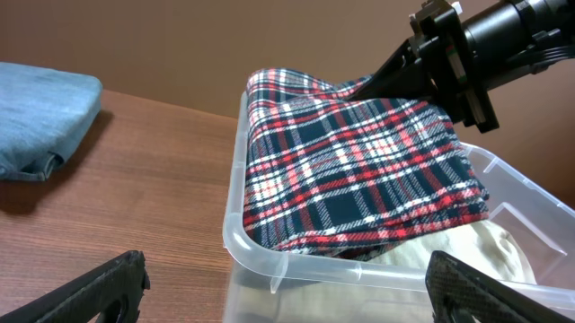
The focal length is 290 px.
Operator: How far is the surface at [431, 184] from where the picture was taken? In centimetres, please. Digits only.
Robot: 17.5
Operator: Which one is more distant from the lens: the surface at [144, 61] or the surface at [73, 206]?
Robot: surface at [144, 61]
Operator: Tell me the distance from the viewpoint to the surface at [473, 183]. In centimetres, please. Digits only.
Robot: 16.4
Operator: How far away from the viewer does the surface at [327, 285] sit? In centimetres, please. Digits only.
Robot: 17.7
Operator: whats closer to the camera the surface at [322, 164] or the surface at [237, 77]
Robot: surface at [322, 164]
